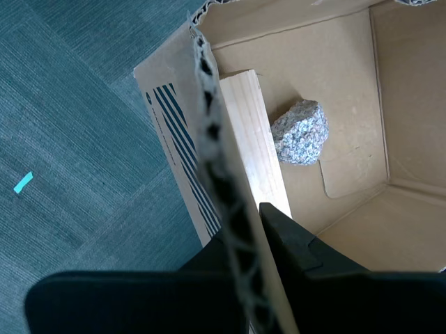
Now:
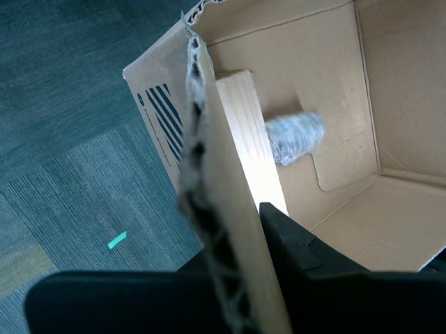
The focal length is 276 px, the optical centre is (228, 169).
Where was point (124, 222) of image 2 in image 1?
[25, 162]
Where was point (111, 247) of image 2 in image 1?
[18, 191]
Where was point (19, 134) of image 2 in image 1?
out of view
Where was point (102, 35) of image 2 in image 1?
out of view
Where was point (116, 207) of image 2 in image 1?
[9, 147]
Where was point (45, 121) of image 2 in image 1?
out of view
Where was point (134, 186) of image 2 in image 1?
[25, 120]
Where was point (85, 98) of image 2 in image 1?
out of view
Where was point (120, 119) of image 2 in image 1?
out of view
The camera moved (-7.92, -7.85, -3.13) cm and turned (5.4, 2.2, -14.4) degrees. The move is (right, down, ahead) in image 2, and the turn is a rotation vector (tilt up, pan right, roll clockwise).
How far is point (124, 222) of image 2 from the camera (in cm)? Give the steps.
Same point in image 1: (25, 162)
Lens distortion: small
With the camera's turn undone = (25, 162) rotated by (-5.4, -2.2, 14.4) degrees = (15, 135)
Parallax in x = 15 - 124 = -109 px
Pixels from centre = 15 - 228 = -213 px
Depth = (focal length × move right - pixels from centre × move ahead) / parallax = (276 × (-7.92) - (-213) × (-3.13)) / (-109) = (-2185.92 - 666.69) / (-109) = -2852.61 / (-109) = 26.2 cm
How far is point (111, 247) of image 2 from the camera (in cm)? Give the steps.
Same point in image 1: (18, 191)
Lens distortion: small
With the camera's turn undone = (18, 191) rotated by (-5.4, -2.2, 14.4) degrees = (-2, 162)
Parallax in x = -2 - 111 = -113 px
Pixels from centre = -2 - 228 = -230 px
Depth = (focal length × move right - pixels from centre × move ahead) / parallax = (276 × (-7.92) - (-230) × (-3.13)) / (-113) = (-2185.92 - 719.9) / (-113) = -2905.82 / (-113) = 25.7 cm
